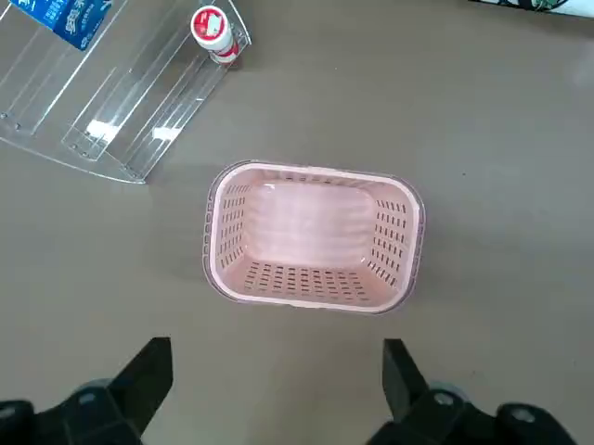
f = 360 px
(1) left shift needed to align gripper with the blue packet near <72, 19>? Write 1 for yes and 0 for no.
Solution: 1
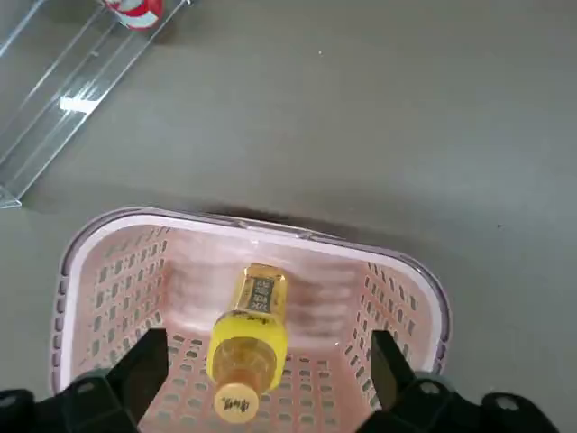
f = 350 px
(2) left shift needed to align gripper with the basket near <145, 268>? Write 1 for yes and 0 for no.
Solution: 1
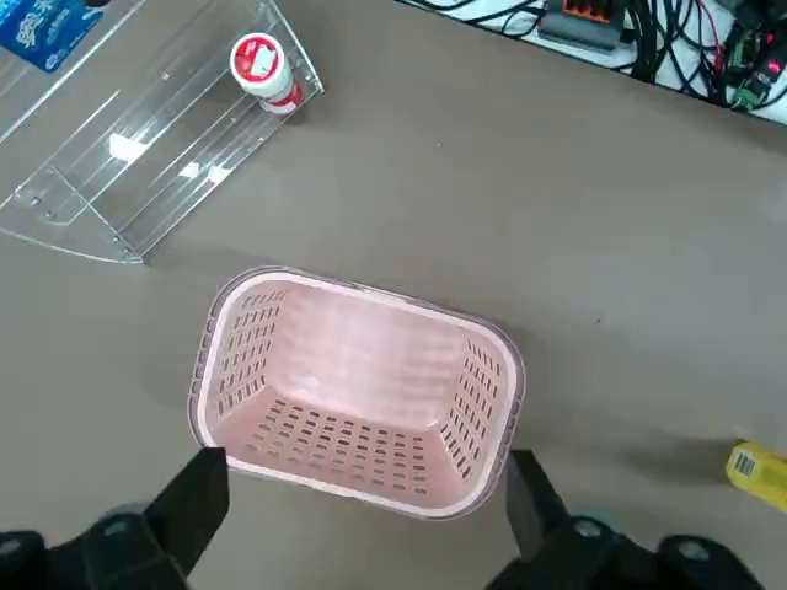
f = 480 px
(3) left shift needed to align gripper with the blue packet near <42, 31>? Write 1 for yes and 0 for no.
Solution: 1
